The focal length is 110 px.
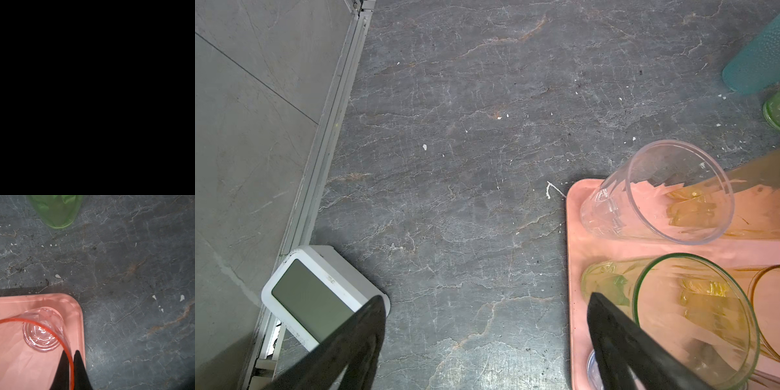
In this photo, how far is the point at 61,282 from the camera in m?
0.166

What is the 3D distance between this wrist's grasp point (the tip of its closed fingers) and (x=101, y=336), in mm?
99

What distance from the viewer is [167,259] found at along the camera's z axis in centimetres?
21.2

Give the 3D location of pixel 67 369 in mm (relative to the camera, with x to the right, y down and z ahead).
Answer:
(-20, 47, 68)

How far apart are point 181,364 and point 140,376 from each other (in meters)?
0.071

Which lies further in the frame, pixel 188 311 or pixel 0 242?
pixel 188 311

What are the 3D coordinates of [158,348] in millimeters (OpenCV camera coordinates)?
(98, 87, 211)

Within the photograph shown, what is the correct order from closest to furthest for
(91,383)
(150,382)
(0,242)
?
(0,242)
(91,383)
(150,382)

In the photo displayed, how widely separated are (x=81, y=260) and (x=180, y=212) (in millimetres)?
179

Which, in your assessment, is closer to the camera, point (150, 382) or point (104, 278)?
point (104, 278)

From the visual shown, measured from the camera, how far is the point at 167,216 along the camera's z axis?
0.689 ft

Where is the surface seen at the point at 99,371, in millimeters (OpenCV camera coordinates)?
(2, 122, 186)

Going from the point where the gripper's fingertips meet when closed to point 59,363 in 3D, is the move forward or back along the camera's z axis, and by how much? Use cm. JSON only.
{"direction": "back", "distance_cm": 1.9}

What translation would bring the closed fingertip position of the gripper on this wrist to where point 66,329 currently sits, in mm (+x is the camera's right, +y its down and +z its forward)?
(-25, 4, 73)

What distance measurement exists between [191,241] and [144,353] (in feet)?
0.619

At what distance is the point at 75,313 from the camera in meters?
0.169

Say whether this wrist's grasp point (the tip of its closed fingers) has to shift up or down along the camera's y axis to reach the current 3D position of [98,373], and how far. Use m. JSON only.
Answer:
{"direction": "down", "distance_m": 0.074}

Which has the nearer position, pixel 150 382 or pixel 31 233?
pixel 31 233

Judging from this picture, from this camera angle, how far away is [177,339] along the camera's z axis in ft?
0.720

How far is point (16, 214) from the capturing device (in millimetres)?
145

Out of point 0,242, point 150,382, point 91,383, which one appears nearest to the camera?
point 0,242

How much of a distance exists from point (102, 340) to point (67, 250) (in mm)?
148

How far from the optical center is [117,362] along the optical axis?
0.193 m

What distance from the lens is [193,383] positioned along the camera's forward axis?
0.229 metres

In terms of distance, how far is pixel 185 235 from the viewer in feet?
0.717

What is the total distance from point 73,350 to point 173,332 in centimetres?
16.9

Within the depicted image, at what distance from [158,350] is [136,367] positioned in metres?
0.045
